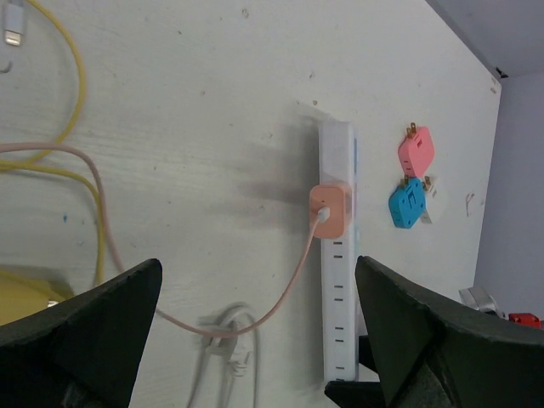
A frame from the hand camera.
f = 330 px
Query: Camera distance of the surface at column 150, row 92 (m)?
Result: Roughly 0.238 metres.
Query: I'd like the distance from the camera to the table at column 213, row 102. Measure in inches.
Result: Its depth is about 10.7 inches.
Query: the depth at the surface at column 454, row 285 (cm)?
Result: About 62.0 centimetres.
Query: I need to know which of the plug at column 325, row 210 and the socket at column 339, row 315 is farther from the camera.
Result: My answer is the socket.
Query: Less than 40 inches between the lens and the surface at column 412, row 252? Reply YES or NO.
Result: YES
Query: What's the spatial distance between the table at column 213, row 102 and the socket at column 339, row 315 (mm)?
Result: 221 millimetres or so.
